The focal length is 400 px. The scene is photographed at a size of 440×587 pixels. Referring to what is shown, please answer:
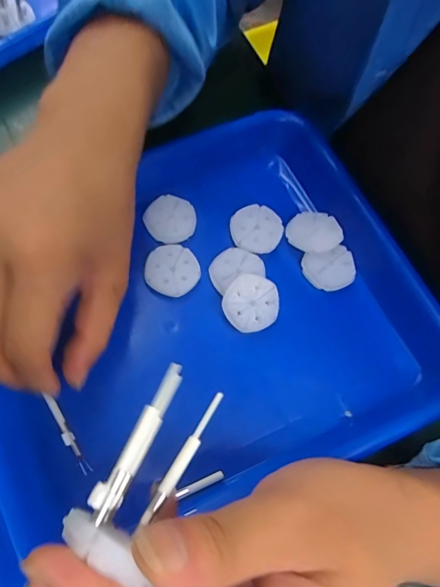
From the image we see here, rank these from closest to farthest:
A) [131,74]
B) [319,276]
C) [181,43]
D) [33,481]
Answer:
1. [33,481]
2. [131,74]
3. [181,43]
4. [319,276]

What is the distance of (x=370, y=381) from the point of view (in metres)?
0.299

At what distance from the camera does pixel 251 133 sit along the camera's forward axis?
1.131ft

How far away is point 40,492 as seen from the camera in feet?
0.663

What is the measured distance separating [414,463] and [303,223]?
177 millimetres

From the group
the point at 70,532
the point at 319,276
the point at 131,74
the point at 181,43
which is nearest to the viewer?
the point at 70,532

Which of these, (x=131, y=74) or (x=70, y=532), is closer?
(x=70, y=532)

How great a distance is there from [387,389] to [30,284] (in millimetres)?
246

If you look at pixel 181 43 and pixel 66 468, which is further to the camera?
pixel 181 43

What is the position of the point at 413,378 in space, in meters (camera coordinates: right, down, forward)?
(0.124, 0.064, 0.300)

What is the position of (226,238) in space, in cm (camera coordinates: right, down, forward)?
(-0.2, -3.7, 32.2)

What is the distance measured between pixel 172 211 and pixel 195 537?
0.242 metres

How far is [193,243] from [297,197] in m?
0.110

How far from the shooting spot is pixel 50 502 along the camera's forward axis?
0.199 meters

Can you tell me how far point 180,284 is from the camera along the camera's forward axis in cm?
28.4

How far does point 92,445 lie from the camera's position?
225 mm

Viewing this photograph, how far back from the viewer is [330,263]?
1.057ft

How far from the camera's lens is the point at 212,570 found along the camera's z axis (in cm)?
10.7

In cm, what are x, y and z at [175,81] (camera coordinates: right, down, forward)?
(-3.6, -13.4, 28.8)

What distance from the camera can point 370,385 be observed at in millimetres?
298

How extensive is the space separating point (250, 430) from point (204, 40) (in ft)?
0.830

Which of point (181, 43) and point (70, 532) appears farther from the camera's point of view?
point (181, 43)

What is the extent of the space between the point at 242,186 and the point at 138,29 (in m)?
0.141
